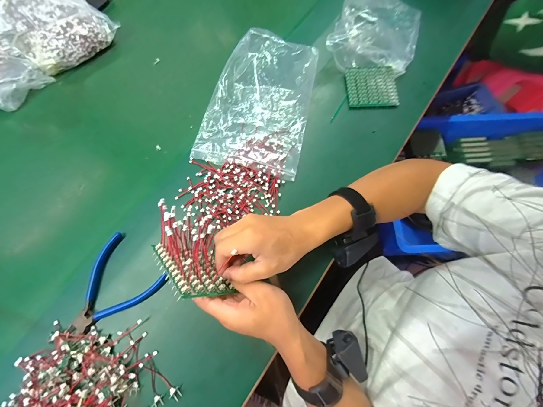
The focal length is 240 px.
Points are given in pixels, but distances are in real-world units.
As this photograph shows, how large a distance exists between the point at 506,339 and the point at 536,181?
999 mm

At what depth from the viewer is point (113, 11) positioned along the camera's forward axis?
53.9 cm

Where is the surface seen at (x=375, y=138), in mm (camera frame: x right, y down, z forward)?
(185, -116, 427)

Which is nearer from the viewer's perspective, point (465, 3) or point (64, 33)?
point (64, 33)

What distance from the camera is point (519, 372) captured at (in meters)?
0.208

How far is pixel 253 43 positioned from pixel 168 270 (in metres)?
0.386

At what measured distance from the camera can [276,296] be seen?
0.275m

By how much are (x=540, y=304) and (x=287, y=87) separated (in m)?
0.434

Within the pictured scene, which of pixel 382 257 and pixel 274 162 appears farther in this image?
pixel 382 257

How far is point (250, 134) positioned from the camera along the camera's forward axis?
1.339 feet

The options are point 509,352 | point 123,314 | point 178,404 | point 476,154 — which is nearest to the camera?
point 509,352

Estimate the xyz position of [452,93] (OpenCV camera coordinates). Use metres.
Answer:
(0.767, -0.468, 1.018)

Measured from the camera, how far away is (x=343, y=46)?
433 millimetres

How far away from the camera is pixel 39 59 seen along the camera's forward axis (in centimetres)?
44.3

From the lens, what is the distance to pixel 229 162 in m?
0.393

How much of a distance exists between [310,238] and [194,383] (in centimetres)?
24.7

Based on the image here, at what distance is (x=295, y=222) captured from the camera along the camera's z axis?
0.952 feet

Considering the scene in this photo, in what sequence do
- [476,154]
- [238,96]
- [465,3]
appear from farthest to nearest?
[476,154]
[465,3]
[238,96]

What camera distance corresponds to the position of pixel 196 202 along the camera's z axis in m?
0.379

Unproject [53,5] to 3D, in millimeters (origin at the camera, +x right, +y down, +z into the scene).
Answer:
(-415, -376, 456)

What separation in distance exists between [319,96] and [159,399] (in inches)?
20.37

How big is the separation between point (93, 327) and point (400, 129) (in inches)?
22.56

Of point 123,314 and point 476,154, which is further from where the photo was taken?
point 476,154
